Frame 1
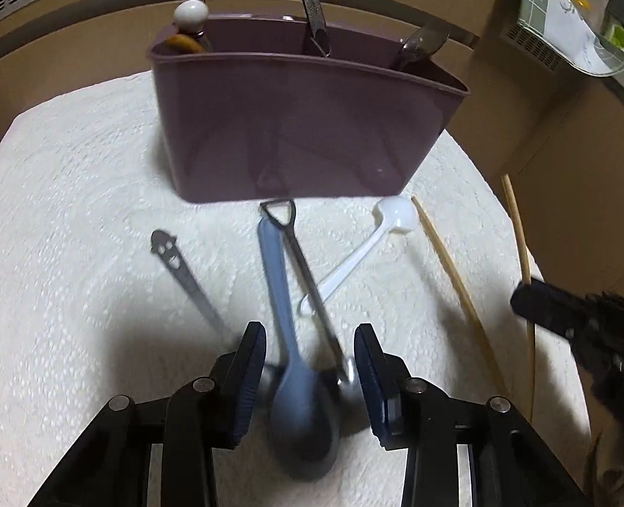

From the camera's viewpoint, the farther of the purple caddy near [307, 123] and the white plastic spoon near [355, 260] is the white plastic spoon.
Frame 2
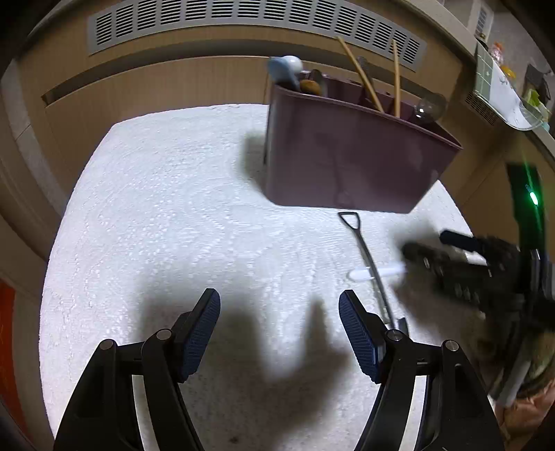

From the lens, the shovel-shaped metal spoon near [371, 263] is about 171 millimeters away.
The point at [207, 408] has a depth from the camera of 95 millimeters.
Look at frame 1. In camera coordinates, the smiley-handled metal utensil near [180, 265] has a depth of 159 millimeters.
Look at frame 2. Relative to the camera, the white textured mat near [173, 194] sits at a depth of 183 millimeters.
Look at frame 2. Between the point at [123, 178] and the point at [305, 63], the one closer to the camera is the point at [123, 178].
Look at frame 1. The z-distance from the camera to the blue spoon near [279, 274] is 167 millimeters.
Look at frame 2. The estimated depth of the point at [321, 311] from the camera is 144 millimeters.
